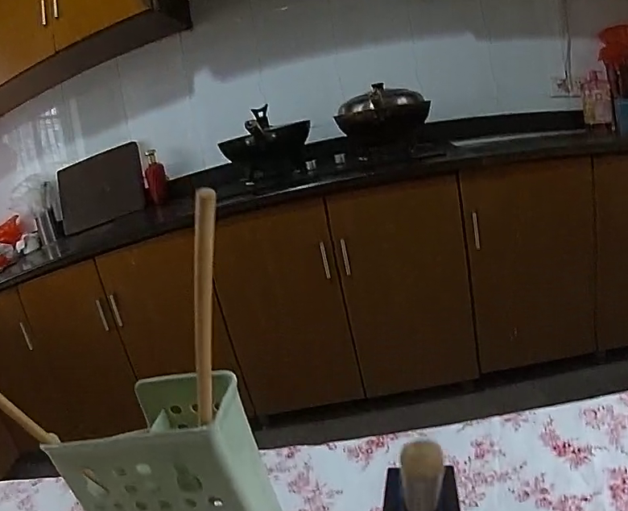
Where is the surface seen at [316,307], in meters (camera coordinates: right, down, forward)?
(0.009, 0.156, 1.494)

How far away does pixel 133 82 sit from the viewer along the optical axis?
1.941 meters

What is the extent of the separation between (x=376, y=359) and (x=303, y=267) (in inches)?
14.59

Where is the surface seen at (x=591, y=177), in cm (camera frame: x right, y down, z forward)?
(80.8, -26.9, 131.3)

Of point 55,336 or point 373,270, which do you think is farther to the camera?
point 55,336

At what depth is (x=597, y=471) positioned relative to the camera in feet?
1.009

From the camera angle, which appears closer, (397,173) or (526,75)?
(397,173)

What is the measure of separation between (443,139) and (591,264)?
77.5 centimetres

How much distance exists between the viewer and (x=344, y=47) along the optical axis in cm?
183.7

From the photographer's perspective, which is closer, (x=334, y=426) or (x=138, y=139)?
(x=334, y=426)

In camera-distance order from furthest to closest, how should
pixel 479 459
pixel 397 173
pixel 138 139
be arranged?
pixel 138 139, pixel 397 173, pixel 479 459

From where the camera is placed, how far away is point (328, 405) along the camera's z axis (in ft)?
5.392

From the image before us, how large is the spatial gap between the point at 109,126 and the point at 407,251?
4.682ft

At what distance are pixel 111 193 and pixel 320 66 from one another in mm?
983

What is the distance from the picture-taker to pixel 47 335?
159.2cm

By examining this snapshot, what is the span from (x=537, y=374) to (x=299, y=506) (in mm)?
1418

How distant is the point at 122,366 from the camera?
159.7 centimetres

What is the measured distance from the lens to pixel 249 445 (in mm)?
288

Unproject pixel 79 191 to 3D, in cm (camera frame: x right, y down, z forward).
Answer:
(-103.1, -32.1, 199.2)

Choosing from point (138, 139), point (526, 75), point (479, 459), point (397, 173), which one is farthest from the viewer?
point (138, 139)

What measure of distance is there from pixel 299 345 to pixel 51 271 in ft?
2.951

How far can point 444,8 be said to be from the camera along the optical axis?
5.768ft

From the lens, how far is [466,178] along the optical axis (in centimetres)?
136.1
